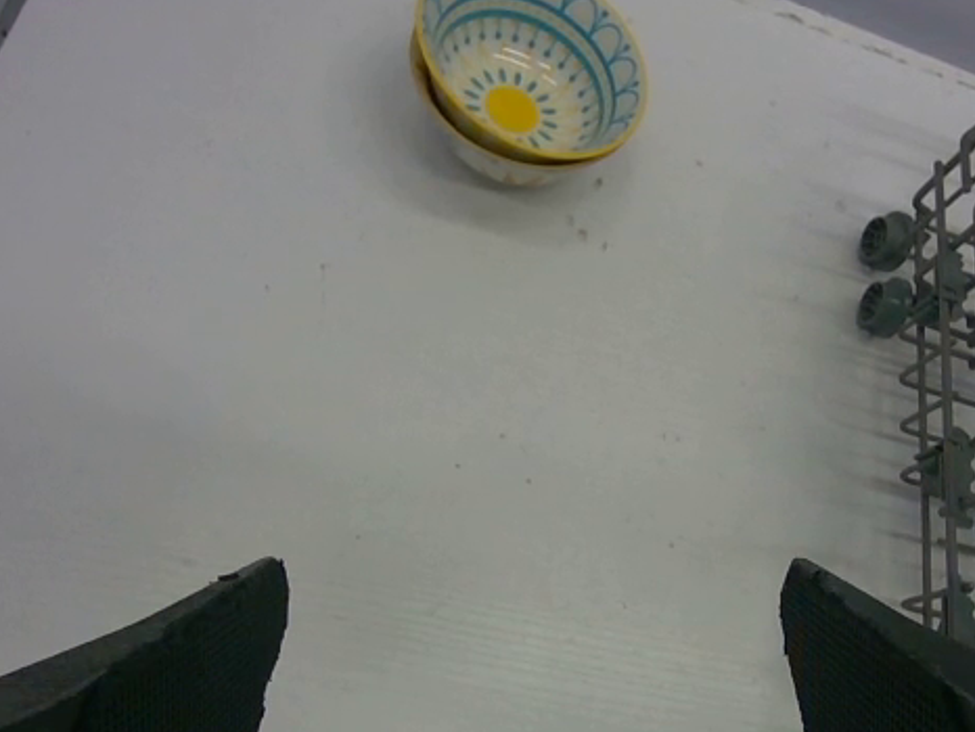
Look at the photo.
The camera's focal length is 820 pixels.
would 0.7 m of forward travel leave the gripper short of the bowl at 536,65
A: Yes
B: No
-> B
